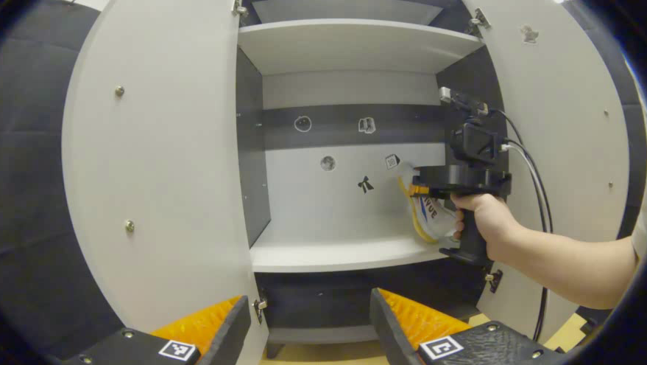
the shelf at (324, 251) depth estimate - 15.8 inches
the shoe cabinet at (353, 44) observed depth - 15.9 inches
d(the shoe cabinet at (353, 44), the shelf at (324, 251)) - 18.3 inches
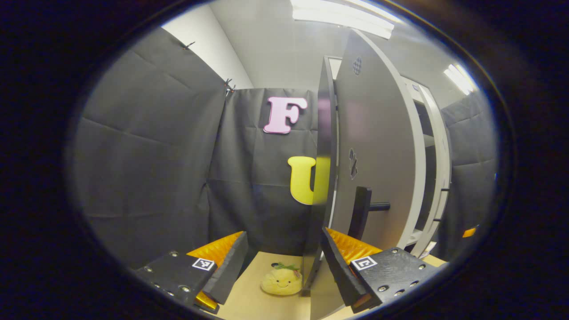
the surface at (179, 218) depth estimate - 22.5 inches
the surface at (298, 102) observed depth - 40.3 inches
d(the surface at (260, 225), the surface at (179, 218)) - 20.7 inches
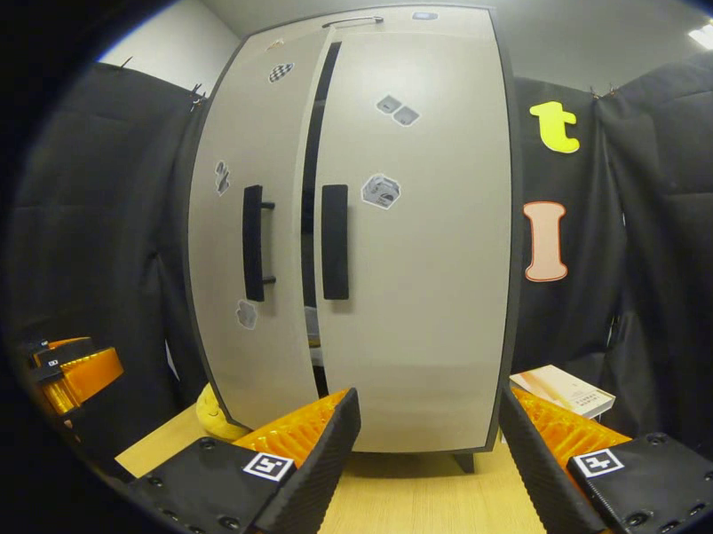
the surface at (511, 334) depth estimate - 12.4 inches
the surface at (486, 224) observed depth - 12.0 inches
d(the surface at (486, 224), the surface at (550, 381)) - 22.7 inches
